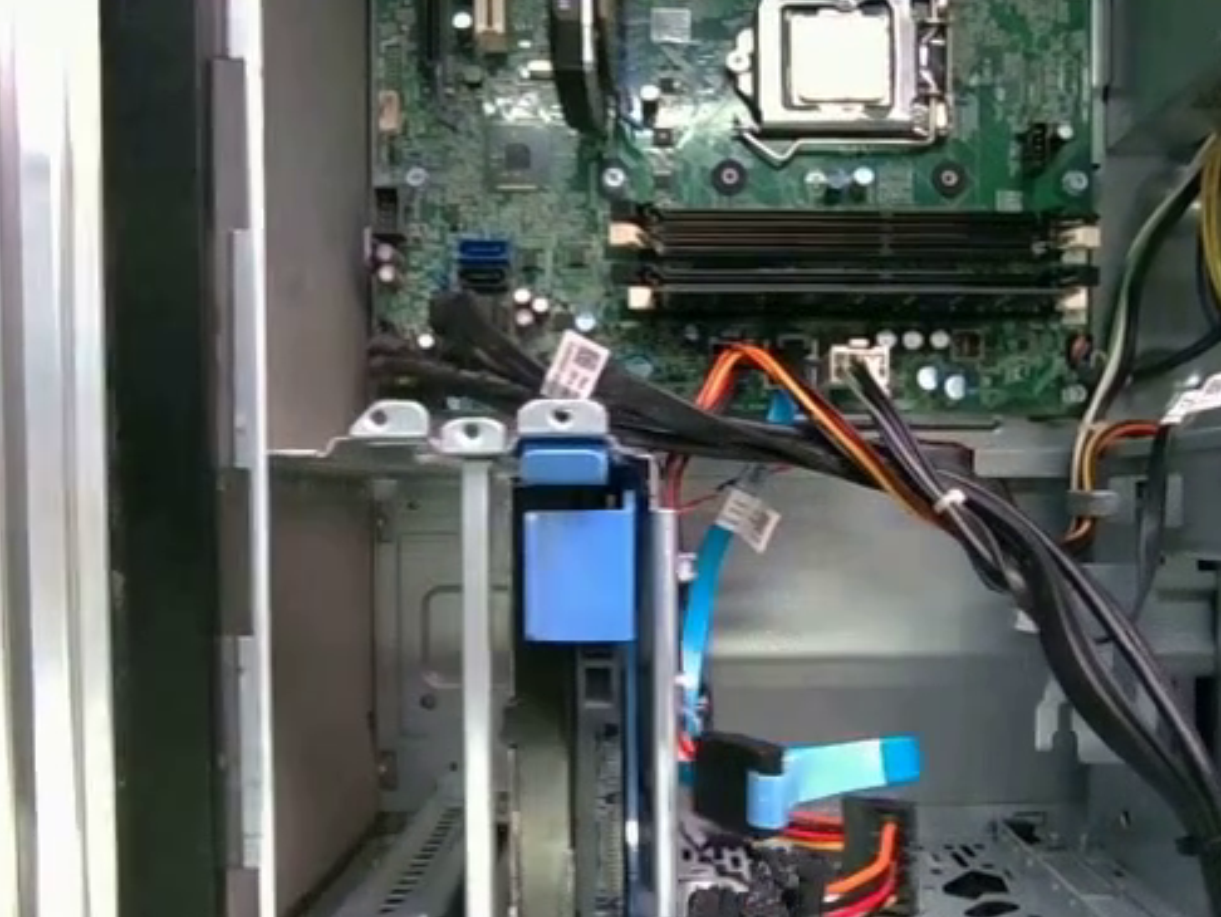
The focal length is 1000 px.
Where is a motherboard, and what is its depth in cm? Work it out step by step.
Pixel: (682, 141)
Endpoints: (375, 172), (1094, 172)
Size in the image = 1094 - 375 = 719 px
Physical size ≈ 24.4 cm
Depth = focal length · physical size / size in the image = 1000 · 24.4 / 719 = 33.9 cm
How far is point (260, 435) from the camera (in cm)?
18.5
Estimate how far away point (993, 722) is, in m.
0.360
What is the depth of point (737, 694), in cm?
35.8
